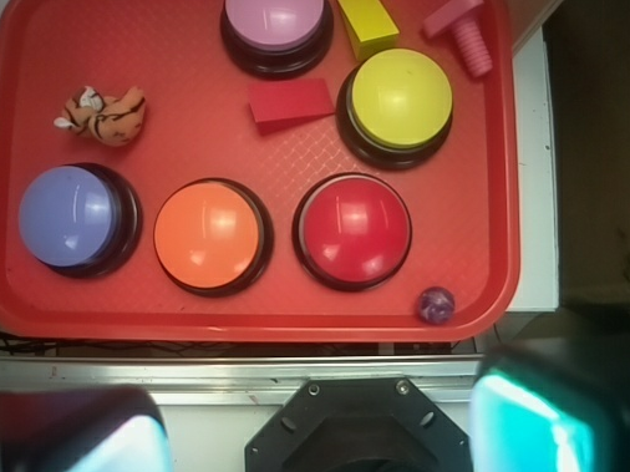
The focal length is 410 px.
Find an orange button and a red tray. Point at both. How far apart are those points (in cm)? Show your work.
Orange button: pixel (208, 233), depth: about 26.8 cm
Red tray: pixel (20, 71), depth: about 30.2 cm
Gap in the image plane: about 21.0 cm
Depth gap = 30.2 - 26.8 = 3.4 cm
Distance = sqrt(gap in the image plane^2 + depth gap^2) = sqrt(21.0^2 + 3.4^2) = 21.3 cm
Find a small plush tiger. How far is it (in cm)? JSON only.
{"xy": [102, 115], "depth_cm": 27.6}
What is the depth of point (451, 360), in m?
0.291
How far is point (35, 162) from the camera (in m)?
0.298
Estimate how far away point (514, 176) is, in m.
0.297
